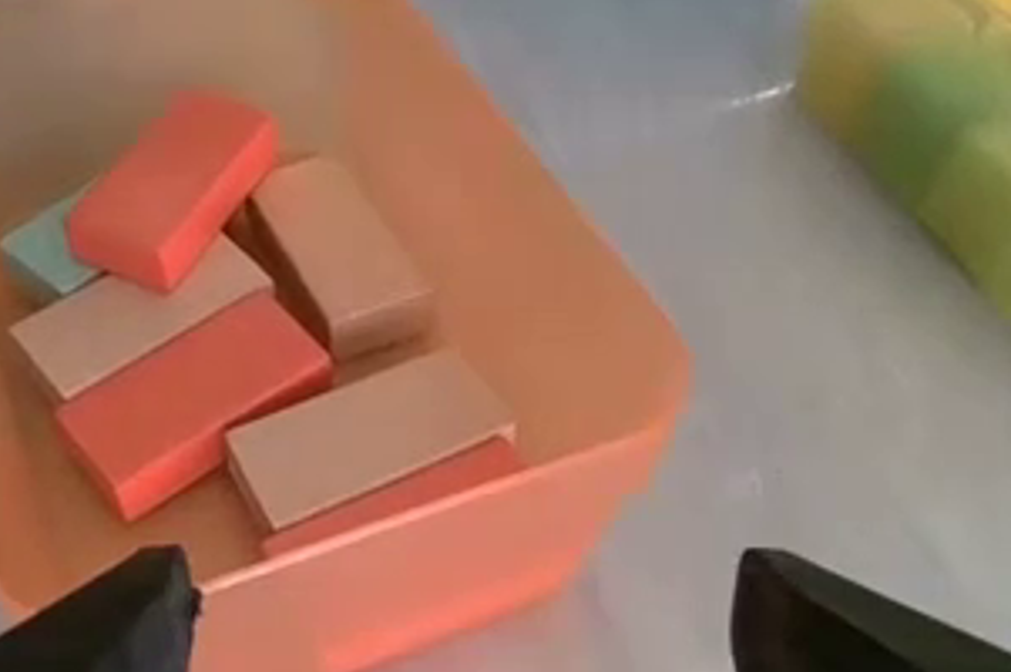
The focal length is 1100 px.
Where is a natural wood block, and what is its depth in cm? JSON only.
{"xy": [320, 455], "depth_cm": 24.3}
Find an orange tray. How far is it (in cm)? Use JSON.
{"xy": [28, 72], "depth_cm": 28.1}
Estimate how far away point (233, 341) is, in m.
0.262
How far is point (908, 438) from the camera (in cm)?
26.8
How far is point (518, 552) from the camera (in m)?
0.206
